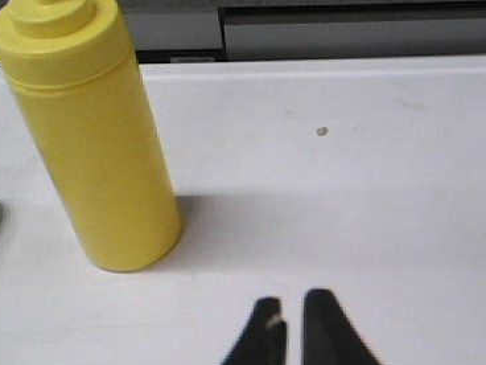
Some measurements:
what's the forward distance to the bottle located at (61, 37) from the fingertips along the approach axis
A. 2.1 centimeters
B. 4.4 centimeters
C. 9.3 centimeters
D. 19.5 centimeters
D. 19.5 centimeters

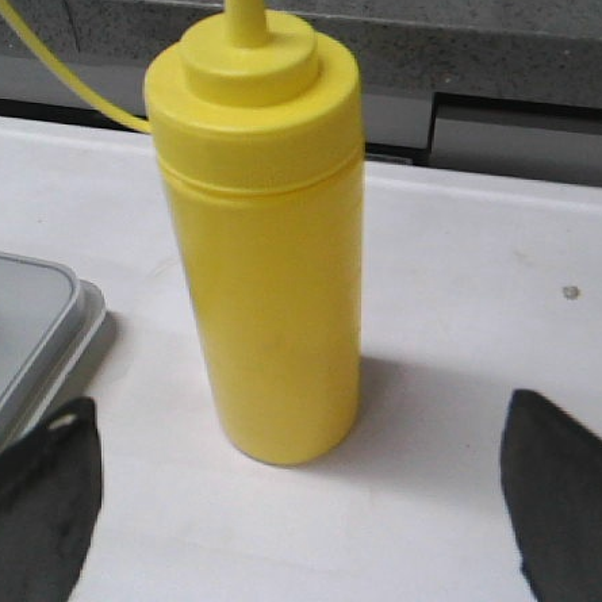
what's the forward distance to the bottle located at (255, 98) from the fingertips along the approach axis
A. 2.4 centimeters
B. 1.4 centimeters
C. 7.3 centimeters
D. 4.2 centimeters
C. 7.3 centimeters

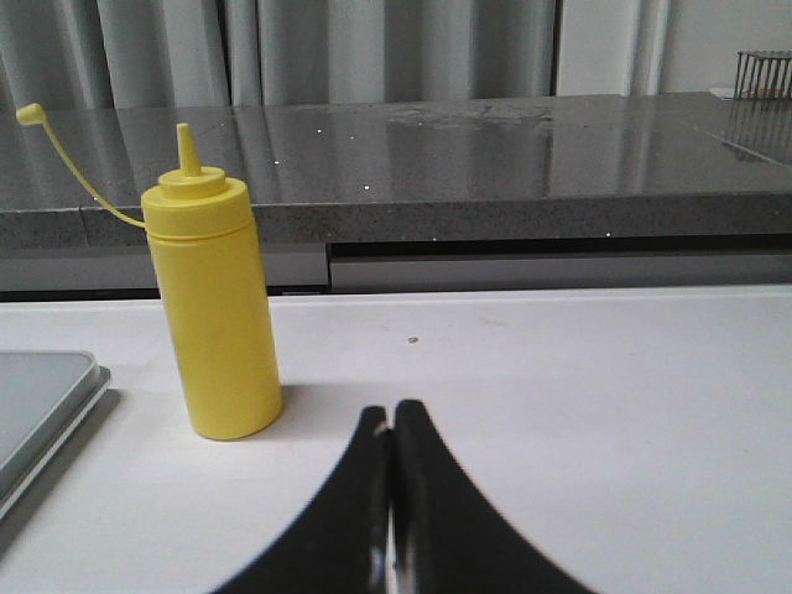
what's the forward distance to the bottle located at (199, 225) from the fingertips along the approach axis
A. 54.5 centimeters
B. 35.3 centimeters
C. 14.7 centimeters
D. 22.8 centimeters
D. 22.8 centimeters

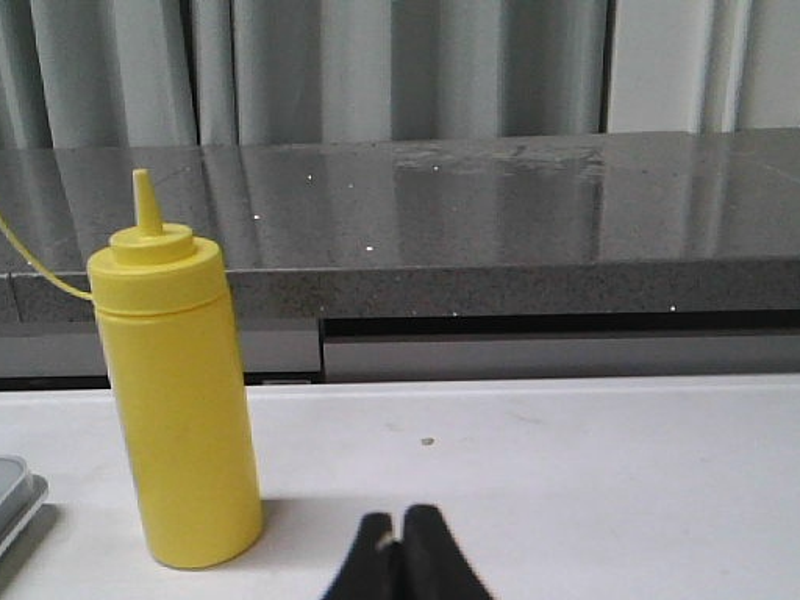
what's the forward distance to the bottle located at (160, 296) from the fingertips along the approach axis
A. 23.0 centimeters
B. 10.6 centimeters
A. 23.0 centimeters

